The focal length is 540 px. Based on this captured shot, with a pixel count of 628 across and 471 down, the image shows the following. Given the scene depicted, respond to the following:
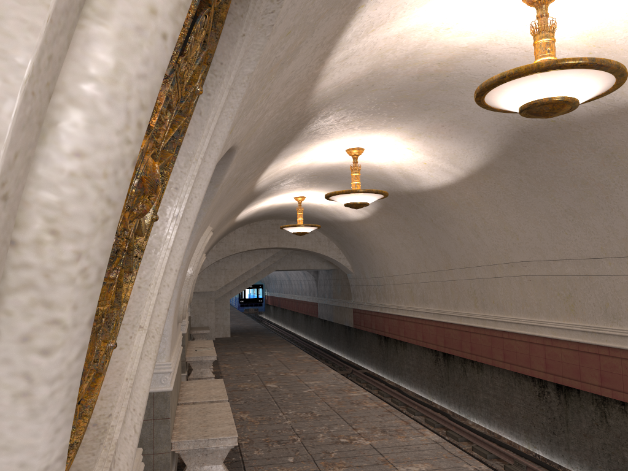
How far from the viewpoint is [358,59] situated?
442 cm

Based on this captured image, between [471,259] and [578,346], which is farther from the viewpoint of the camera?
[471,259]

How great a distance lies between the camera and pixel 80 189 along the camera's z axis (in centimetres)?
28

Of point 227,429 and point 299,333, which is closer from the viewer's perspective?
point 227,429

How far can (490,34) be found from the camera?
15.4ft

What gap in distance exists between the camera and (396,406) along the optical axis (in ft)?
41.8

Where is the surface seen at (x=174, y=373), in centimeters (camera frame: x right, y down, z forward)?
(-146, 144, 569)

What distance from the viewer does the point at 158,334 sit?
4.09 ft

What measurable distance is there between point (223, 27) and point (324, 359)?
791 inches

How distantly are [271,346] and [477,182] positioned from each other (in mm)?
9804

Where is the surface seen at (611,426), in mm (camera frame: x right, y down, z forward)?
(4004, 2572, 7324)

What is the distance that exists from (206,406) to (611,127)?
5395 mm

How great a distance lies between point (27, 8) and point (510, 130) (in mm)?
7061

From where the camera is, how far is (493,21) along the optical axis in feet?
14.6

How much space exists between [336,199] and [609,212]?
148 inches

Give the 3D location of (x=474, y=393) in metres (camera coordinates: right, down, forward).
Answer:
(3.23, 3.18, 10.95)

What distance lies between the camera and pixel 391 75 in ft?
17.7

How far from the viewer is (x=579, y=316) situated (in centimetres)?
775

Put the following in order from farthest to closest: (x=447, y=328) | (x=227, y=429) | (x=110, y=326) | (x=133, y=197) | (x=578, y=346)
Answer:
1. (x=447, y=328)
2. (x=578, y=346)
3. (x=227, y=429)
4. (x=110, y=326)
5. (x=133, y=197)

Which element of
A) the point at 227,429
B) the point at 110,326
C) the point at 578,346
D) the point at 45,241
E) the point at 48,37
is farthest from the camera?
the point at 578,346

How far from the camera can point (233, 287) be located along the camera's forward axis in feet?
62.8

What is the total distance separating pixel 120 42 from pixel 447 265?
1155 cm

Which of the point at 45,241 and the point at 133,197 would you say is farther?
the point at 133,197
